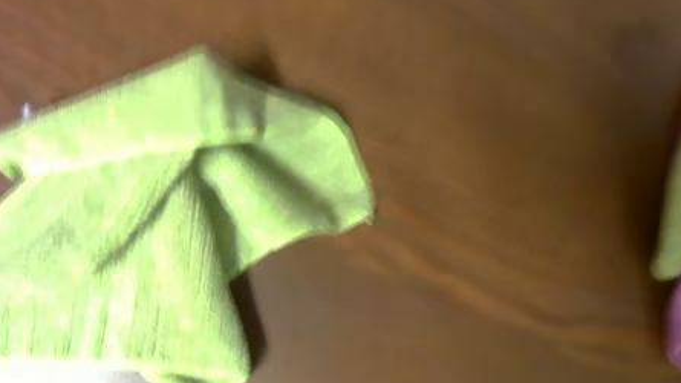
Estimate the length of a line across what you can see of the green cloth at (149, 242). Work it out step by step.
True size ≈ 21.5 cm
Opposite edges: (91, 363), (233, 71)
Size in pixels = √((233 − 91)² + (363 − 71)²) = 325 px
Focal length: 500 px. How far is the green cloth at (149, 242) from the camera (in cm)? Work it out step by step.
Distance from the camera = focal length × true size ÷ size in pixels = 500 × 21.5 ÷ 325 = 33.1 cm
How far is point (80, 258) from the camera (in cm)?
32.6
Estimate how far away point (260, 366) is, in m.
0.354
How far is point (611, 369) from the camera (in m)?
0.417
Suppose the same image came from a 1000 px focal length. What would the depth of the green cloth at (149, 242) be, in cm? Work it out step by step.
Distance from the camera = focal length × true size ÷ size in pixels = 1000 × 21.5 ÷ 325 = 66.2 cm
